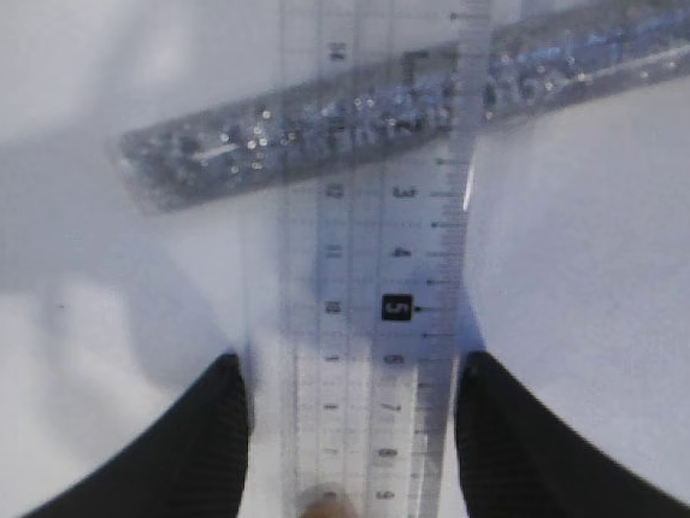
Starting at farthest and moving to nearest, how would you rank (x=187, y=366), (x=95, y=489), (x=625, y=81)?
(x=187, y=366)
(x=625, y=81)
(x=95, y=489)

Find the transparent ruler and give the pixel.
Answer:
(372, 343)

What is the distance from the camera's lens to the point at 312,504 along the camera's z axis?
133 millimetres

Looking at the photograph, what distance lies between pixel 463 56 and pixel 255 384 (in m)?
0.074

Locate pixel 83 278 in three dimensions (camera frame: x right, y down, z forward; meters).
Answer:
(-0.049, 0.004, 0.113)

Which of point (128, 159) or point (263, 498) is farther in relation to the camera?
point (263, 498)

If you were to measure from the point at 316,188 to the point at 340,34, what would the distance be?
2.5cm

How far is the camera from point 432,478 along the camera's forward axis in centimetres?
13.0

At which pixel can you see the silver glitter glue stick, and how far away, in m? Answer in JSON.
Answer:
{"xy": [426, 102], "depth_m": 0.094}

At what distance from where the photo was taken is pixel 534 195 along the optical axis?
0.104m

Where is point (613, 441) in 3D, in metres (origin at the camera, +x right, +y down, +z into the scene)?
(0.057, 0.038, 0.126)

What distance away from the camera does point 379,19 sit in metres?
0.091

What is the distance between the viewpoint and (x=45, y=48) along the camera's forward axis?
0.095 meters

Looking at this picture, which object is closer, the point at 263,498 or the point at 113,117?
the point at 113,117

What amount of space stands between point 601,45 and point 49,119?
9.0cm

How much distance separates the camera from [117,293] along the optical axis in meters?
0.114

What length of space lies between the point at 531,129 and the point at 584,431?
6.6 cm

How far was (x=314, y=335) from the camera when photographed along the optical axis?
0.371 ft

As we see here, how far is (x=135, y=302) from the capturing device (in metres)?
0.114
